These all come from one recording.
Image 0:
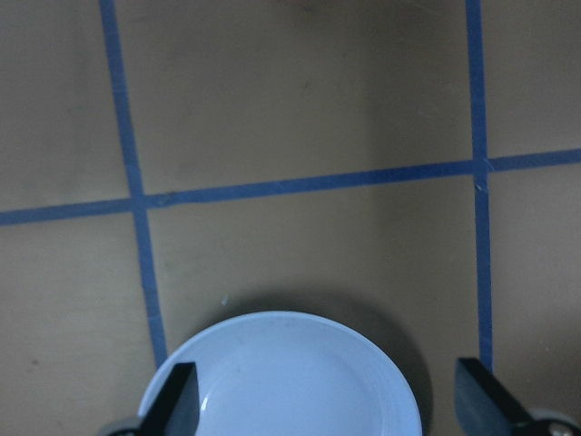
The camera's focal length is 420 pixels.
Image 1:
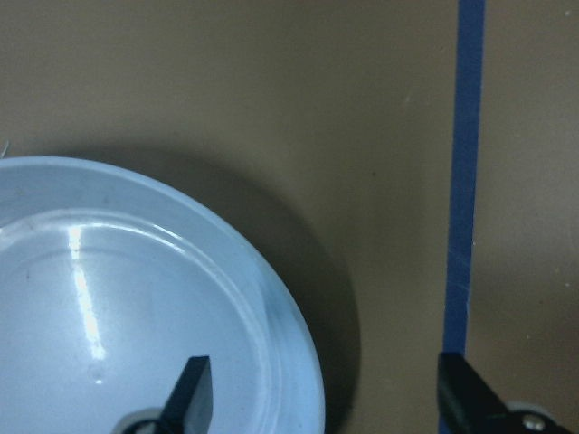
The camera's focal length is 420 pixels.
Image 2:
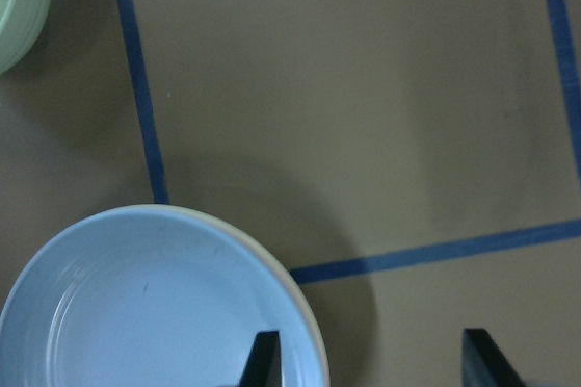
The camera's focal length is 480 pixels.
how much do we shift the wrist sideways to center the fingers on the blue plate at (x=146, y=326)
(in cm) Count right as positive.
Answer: -13.5
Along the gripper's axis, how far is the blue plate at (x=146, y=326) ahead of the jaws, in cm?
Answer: 14.3
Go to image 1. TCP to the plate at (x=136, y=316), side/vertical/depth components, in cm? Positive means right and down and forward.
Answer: -7.9, -1.4, 2.0
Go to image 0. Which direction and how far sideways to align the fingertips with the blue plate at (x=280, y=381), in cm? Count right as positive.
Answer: -2.2
